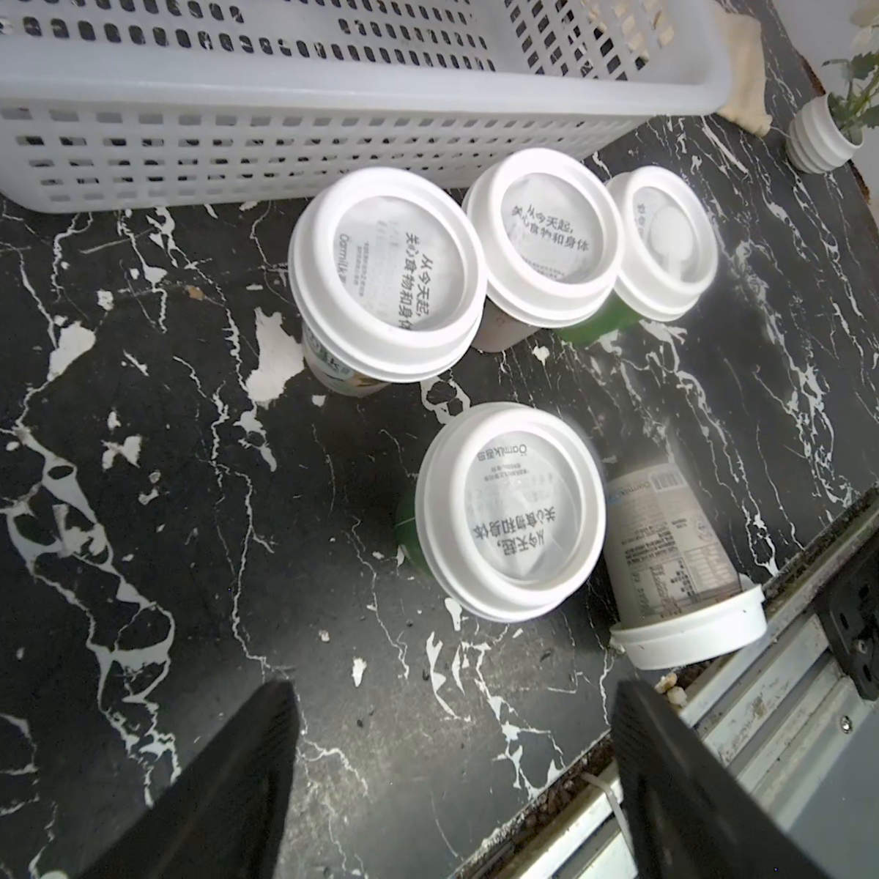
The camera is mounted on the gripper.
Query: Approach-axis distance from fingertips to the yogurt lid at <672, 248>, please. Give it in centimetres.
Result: 19.6 cm.
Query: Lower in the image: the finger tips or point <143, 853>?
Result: Point <143, 853>.
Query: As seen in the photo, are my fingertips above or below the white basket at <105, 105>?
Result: Below.
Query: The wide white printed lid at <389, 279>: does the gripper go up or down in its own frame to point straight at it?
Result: Up.
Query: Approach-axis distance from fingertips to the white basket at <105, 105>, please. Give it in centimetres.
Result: 7.5 cm.
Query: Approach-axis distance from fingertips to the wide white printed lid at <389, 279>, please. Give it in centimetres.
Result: 11.7 cm.
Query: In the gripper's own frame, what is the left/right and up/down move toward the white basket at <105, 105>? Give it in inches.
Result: 3.3 in to the left, 3.9 in up.
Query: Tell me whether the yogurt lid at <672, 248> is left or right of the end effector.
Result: Right.
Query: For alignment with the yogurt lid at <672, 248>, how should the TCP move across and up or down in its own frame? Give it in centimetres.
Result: 10.7 cm to the right, 5.2 cm up.
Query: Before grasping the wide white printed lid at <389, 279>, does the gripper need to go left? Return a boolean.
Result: True
